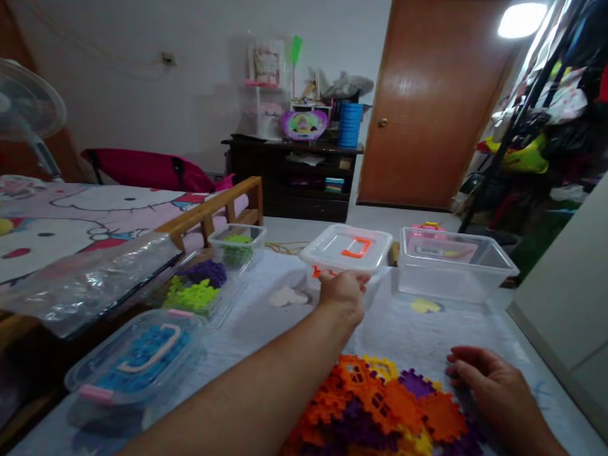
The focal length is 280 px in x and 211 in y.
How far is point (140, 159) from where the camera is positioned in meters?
1.29

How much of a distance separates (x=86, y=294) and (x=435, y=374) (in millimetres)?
523

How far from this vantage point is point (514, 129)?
3.519 ft

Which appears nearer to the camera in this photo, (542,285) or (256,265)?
(256,265)

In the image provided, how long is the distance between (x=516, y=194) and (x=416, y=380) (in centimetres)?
209.2

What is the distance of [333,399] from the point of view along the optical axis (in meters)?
0.28

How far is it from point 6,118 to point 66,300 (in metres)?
1.55

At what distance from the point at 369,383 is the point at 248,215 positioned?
95.9cm

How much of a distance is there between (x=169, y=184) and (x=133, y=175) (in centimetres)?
17.8

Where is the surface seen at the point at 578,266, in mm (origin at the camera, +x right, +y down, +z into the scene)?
(893, 166, 834)

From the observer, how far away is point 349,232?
612 millimetres

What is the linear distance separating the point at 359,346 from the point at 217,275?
0.30 m

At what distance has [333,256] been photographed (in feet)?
1.65

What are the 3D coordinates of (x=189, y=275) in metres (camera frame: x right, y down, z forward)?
(-0.214, 0.121, 0.547)

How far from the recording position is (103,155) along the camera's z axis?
4.481ft

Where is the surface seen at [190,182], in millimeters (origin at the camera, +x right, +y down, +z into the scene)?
(-532, -289, 1373)

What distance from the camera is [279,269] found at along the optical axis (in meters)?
0.62

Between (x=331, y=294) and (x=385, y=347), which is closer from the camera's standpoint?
(x=331, y=294)

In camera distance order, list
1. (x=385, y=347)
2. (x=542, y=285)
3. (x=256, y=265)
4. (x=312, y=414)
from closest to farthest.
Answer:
(x=312, y=414), (x=385, y=347), (x=256, y=265), (x=542, y=285)

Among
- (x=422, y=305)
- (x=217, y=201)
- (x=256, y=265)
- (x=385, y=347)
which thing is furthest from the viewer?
(x=217, y=201)

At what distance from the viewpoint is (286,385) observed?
231 millimetres

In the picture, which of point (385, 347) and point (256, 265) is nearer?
point (385, 347)

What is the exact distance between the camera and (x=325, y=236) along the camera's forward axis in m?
0.58
